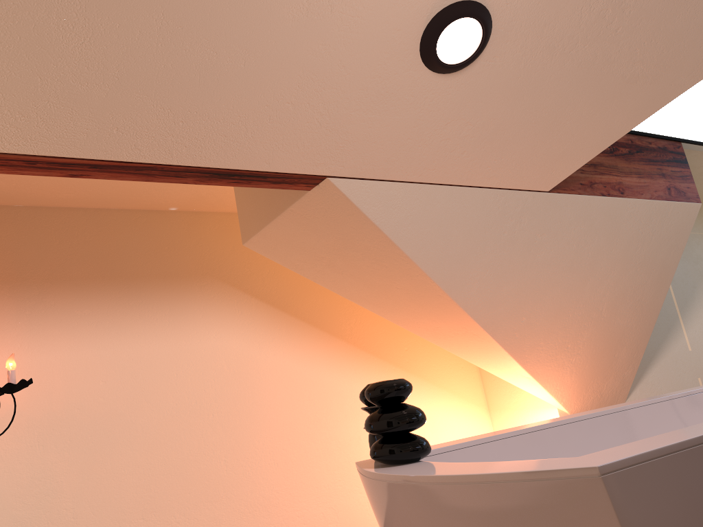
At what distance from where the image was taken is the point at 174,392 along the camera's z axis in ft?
9.52

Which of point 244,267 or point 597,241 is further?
point 244,267

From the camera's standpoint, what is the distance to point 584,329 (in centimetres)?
315

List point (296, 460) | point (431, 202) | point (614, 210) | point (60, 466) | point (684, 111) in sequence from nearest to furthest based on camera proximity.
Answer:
point (431, 202), point (60, 466), point (614, 210), point (296, 460), point (684, 111)

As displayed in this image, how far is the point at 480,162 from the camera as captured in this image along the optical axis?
2.29 m

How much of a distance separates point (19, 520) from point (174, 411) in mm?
747

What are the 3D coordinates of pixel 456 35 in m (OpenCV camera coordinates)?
(0.31, -0.75, 1.80)

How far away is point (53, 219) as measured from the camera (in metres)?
2.84

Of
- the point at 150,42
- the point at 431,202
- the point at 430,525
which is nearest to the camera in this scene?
the point at 430,525

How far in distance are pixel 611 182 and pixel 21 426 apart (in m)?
2.84

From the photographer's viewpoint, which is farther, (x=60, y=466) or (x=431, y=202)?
(x=60, y=466)

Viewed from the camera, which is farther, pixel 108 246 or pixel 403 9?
pixel 108 246

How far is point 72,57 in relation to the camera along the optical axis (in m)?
1.44

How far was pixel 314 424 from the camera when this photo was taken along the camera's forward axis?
10.6 ft

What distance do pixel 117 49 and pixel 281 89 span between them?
0.45 metres

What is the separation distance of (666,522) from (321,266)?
5.85 ft

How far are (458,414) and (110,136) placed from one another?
2736mm

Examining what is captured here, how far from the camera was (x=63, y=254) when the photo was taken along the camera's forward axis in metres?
2.82

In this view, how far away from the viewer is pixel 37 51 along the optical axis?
4.60ft

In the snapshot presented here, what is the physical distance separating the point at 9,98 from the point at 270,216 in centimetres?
110

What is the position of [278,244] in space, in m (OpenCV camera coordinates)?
(-0.31, -0.18, 2.57)

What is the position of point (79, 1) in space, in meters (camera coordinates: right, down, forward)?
(-0.61, -0.64, 1.37)

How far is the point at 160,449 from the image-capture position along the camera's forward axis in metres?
2.81
